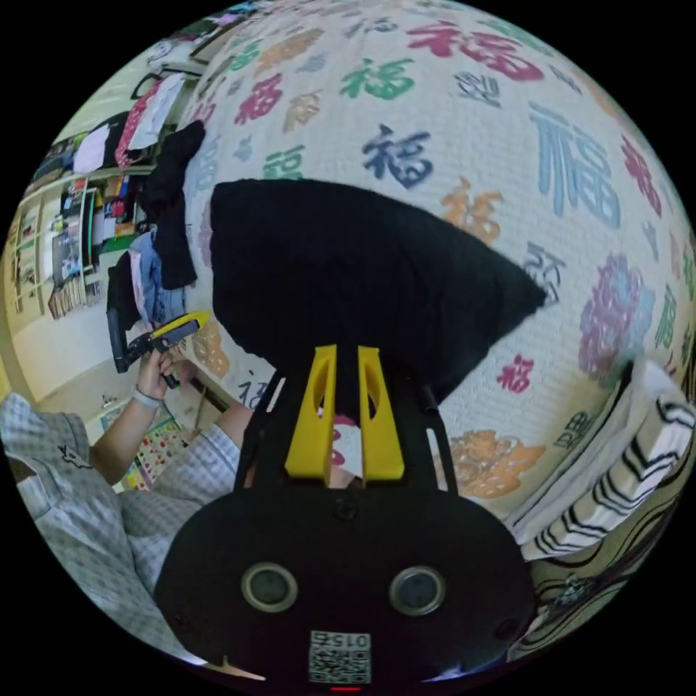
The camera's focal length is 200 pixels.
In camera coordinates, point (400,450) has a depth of 0.07 metres.
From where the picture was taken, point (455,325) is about 0.20 metres away.
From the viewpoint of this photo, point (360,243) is 0.20 metres away.
